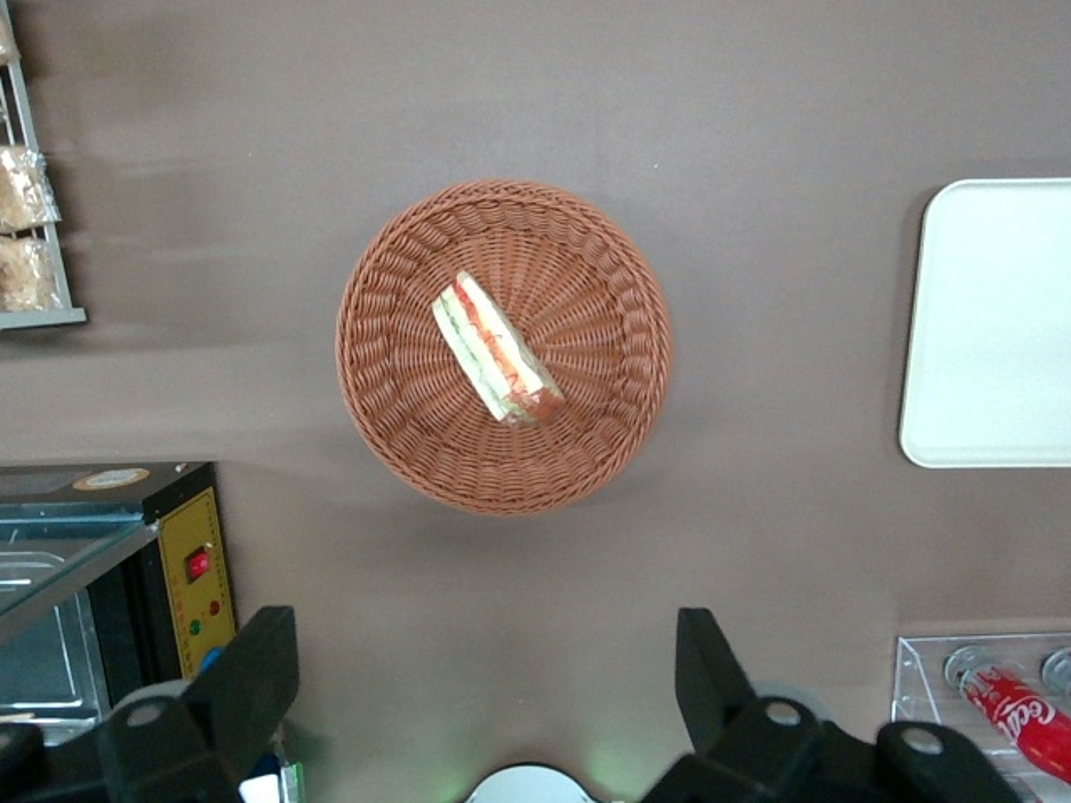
Prompt: Could you tell me the width of the round reddish-brown wicker basket at <385, 419>?
a: 291mm
b: 189mm
c: 450mm
d: 696mm
Response: a: 291mm

Prompt: Tell me the distance from the viewpoint to the sandwich at <496, 348>.
a: 521mm
b: 1457mm
c: 871mm
Response: a: 521mm

Prompt: Compute the depth of the cream rectangular tray at <996, 318> in camera coordinates.
a: 597mm
b: 351mm
c: 207mm
Response: a: 597mm

Prompt: What distance is the round reddish-brown wicker basket at <385, 419> from the camera at?
a: 602mm
b: 1155mm
c: 2216mm
d: 4253mm
Response: a: 602mm

